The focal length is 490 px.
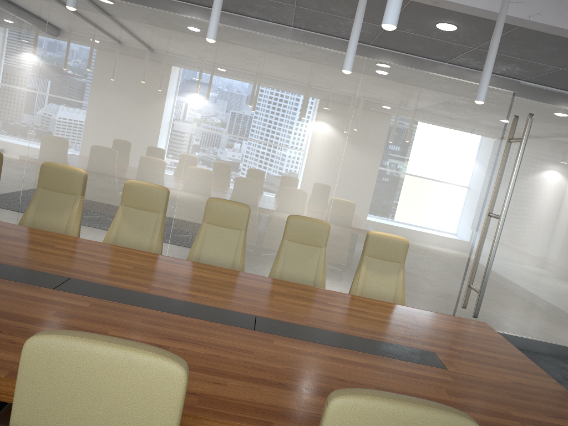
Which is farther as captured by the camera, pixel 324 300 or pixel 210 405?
pixel 324 300

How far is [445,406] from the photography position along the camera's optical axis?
135 centimetres

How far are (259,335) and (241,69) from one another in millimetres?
4240

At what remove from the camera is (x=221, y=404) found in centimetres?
207

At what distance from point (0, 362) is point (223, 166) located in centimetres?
458

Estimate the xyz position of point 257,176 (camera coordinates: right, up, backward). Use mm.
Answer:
(-352, 483, -6441)

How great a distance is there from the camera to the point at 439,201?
21.4 feet

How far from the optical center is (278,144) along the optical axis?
21.0 feet

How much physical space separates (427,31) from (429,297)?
347 centimetres

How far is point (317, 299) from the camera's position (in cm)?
390

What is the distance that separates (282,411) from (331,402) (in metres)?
0.90

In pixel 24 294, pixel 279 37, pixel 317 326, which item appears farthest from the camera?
pixel 279 37

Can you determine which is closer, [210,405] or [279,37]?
[210,405]

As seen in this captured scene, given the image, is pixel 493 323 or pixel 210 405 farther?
pixel 493 323

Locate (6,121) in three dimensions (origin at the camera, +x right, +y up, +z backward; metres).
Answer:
(-3.55, 1.17, -6.30)

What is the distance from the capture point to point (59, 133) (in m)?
6.33

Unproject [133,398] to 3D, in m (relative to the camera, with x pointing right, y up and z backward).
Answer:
(-0.39, -0.48, -1.28)

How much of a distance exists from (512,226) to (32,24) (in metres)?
6.74

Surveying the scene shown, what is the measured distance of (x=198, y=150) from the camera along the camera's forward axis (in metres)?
6.38

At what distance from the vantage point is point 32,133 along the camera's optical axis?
6.32 meters

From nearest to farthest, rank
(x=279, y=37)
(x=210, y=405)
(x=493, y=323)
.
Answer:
(x=210, y=405) → (x=279, y=37) → (x=493, y=323)

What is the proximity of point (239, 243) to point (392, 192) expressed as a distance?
8.68 ft

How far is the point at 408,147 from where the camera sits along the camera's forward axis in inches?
253
